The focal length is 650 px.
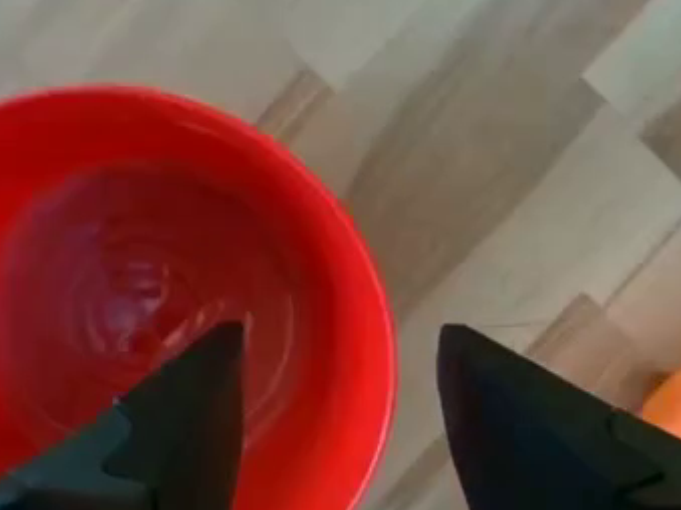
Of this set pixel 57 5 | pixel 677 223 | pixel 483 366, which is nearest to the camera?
pixel 483 366

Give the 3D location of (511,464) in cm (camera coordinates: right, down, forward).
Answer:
(2.1, 2.6, 8.1)

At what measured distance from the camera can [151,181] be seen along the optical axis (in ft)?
0.583

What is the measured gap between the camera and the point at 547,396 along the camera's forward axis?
81 mm

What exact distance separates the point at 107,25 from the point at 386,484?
16.0 centimetres

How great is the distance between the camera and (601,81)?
0.185 meters

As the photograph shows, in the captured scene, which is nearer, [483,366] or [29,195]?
[483,366]

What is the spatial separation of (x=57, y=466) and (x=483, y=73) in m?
0.156

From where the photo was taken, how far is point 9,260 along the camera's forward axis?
0.173 m

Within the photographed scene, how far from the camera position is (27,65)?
6.66 inches

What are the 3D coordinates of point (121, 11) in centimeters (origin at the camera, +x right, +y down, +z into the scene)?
(-5.9, -6.5, 16.8)

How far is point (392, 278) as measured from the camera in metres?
0.193

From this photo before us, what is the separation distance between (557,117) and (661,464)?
137 millimetres

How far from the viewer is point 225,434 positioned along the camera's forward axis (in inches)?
3.39

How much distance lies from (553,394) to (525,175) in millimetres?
117

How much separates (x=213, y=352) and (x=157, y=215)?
10.1 centimetres

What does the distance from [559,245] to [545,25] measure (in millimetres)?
62

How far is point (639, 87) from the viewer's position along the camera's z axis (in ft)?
0.610

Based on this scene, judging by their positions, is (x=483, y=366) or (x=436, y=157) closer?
(x=483, y=366)

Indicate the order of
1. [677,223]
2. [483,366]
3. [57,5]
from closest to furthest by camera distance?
[483,366]
[57,5]
[677,223]

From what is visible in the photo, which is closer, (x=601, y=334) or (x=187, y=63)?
(x=187, y=63)

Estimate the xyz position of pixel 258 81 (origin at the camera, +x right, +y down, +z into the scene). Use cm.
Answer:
(-2.3, -4.8, 17.6)

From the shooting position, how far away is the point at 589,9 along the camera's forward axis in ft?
0.590
